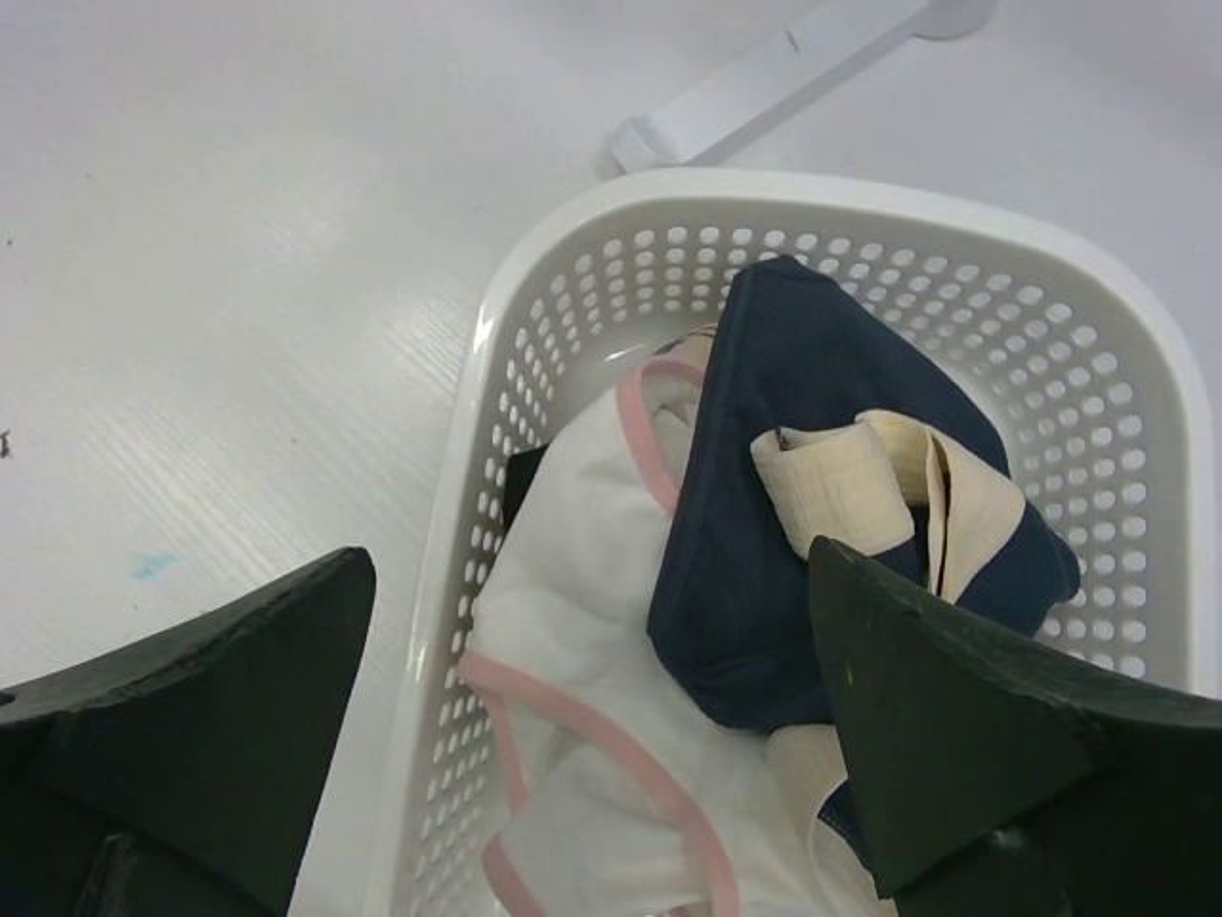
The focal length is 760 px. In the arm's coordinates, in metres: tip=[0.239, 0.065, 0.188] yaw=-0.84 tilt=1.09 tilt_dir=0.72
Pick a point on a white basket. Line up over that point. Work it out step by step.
White basket: at (1072, 354)
Spot straight below the gripper: (594, 581)
Offset right in the image: about 0.173 m
Offset up in the image: about 0.082 m
Image right, in the arm's axes = (cos(yaw), sin(yaw)) = (cos(-0.84), sin(-0.84)) = (0.667, -0.745)
Image up, in the arm's axes = (-sin(yaw), cos(yaw)) = (0.745, 0.667)
Move = offset right * image right + offset up * image up = 0.173 * (0.667, -0.745) + 0.082 * (0.745, 0.667) = (0.176, -0.074) m
Goal = tip + move = (0.239, 0.065) + (0.176, -0.074) = (0.415, -0.009) m
Length of the move = sqrt(0.176^2 + (-0.074)^2) = 0.191 m
Lined up already (within 0.02 m)? 0.191 >= 0.02, so no
